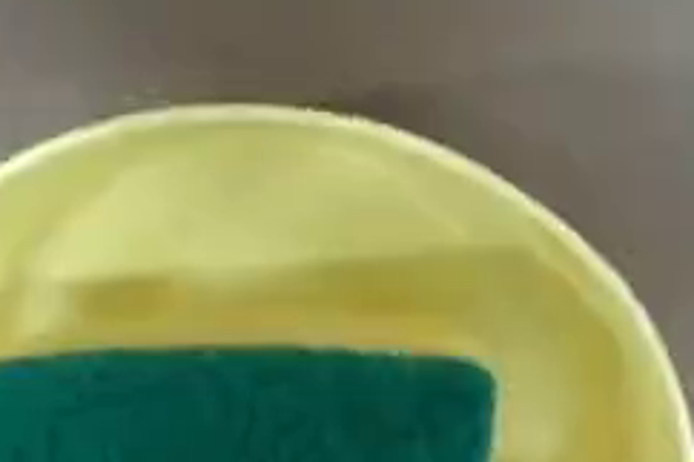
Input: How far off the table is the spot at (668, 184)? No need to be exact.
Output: Measured up from the table, the spot at (668, 184) is at 0 mm.
